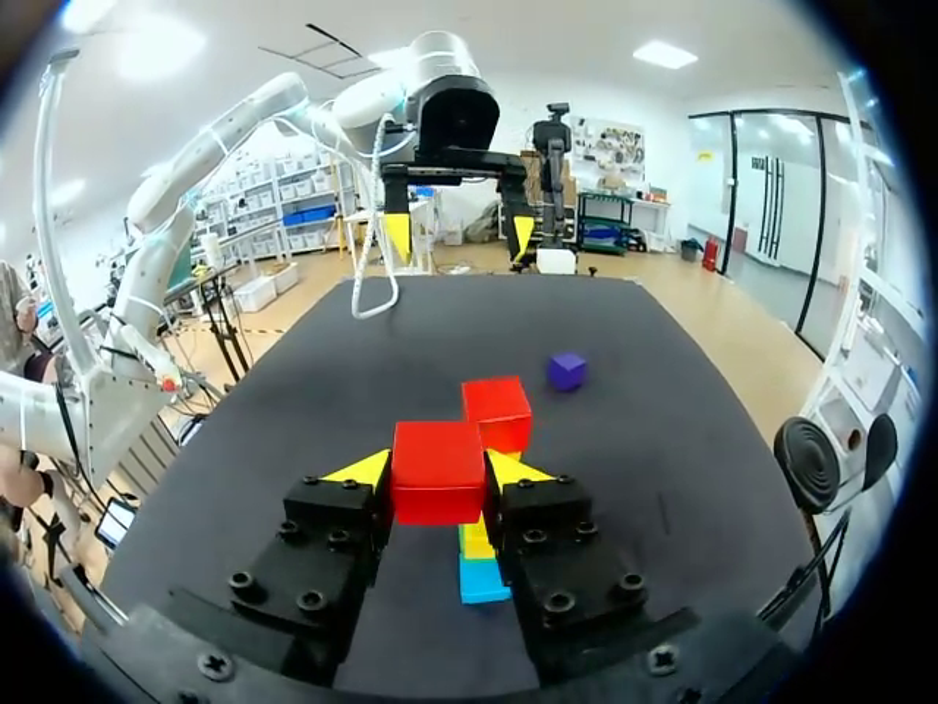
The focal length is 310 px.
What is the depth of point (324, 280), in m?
3.085
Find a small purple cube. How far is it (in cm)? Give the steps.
Location: (567, 370)
Edges: (567, 352), (567, 392)
Span in the image = 392 − 352 = 40 px
Real span ≈ 4.4 cm
Depth = focal length × real span / span in the image = 310 × 4.4 / 40 = 34.1 cm
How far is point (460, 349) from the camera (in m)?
0.407
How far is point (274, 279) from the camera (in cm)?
279.6
